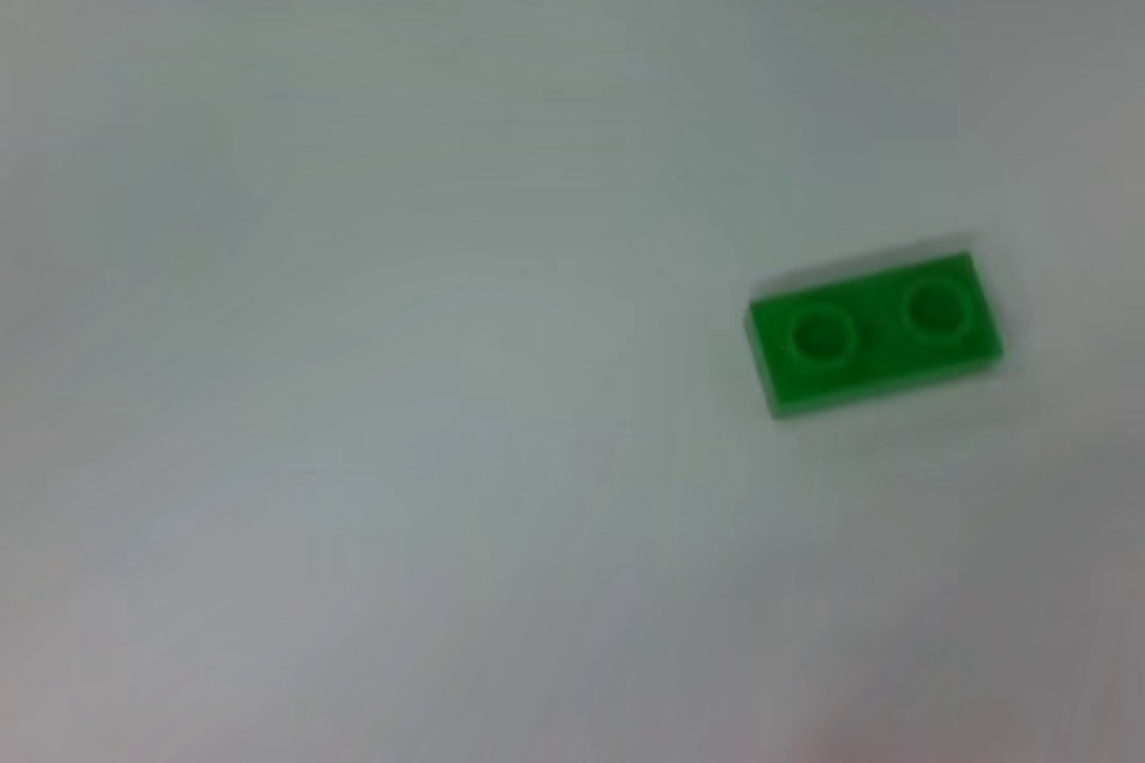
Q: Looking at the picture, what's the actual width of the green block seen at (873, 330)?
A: I'd say 1.8cm.
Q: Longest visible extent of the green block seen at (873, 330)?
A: It comes to about 3.5cm.
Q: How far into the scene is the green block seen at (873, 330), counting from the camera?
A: Roughly 23.2cm from the viewpoint.
